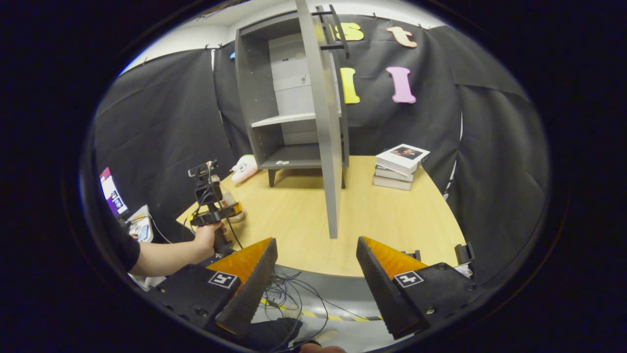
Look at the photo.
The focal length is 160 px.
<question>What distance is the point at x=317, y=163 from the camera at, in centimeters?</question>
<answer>Looks like 53.4cm.</answer>
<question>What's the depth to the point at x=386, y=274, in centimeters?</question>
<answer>It's roughly 7.7cm from the lens.</answer>
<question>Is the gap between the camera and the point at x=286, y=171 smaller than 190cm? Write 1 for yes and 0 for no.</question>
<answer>1</answer>
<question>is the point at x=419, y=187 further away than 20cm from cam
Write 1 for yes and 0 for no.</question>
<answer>1</answer>
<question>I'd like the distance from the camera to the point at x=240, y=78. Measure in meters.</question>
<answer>0.415m, roughly.</answer>
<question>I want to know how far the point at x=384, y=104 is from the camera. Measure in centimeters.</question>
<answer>I'd estimate 68.6cm.</answer>
